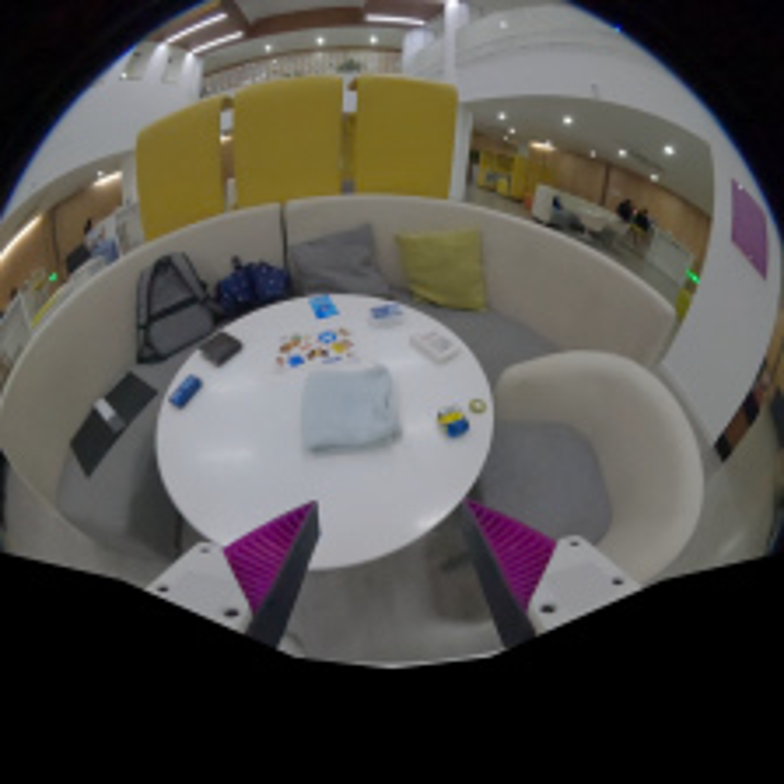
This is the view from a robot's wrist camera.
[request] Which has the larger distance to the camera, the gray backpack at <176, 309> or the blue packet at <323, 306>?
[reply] The gray backpack.
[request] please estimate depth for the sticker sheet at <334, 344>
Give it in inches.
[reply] ~31.3 in.
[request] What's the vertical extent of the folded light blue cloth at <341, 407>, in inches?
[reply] ~0.9 in.
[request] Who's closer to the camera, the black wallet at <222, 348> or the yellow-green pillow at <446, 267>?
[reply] The black wallet.
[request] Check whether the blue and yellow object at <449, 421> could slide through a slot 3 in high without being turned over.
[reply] Yes.
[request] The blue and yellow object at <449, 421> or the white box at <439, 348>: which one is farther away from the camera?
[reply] The white box.
